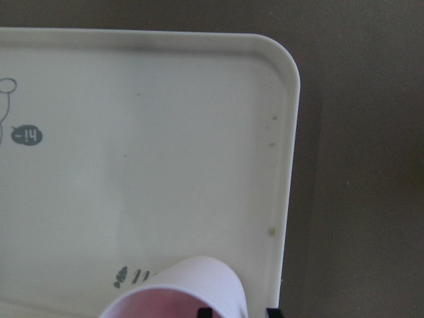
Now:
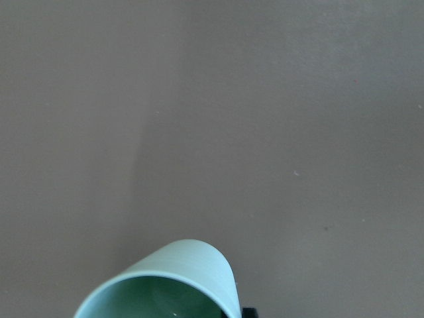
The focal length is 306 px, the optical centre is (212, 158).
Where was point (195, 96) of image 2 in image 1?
out of view
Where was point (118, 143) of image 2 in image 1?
out of view
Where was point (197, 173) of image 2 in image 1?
out of view
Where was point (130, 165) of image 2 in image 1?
out of view
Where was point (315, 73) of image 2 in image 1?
out of view
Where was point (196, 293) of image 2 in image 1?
out of view
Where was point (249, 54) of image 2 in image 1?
out of view
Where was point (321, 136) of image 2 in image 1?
out of view
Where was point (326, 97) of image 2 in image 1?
out of view
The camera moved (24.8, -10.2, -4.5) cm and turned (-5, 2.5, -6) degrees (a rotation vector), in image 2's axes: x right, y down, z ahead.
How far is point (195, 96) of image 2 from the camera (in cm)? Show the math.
In image 1: out of view, so can't triangulate
Depth by eye ≈ 22.3 cm
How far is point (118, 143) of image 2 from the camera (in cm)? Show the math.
In image 1: out of view, so can't triangulate
Depth by eye ≈ 23.2 cm
